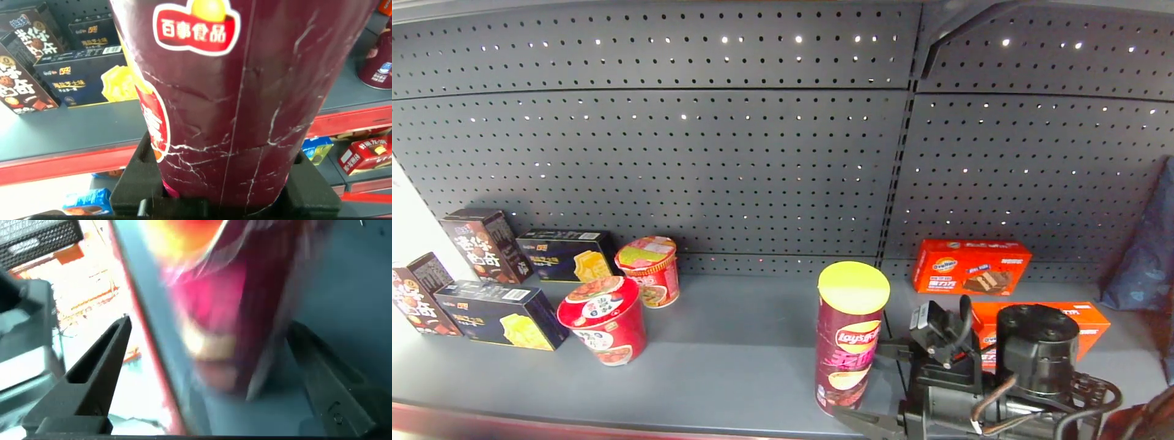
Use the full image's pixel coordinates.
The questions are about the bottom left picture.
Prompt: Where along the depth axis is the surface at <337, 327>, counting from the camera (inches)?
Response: Approximately 8.3 in.

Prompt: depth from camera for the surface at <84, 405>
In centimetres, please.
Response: It's roughly 6.9 cm from the lens.

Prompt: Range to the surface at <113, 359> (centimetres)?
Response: The surface at <113, 359> sits about 9.5 cm away.

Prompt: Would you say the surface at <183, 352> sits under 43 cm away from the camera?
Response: yes

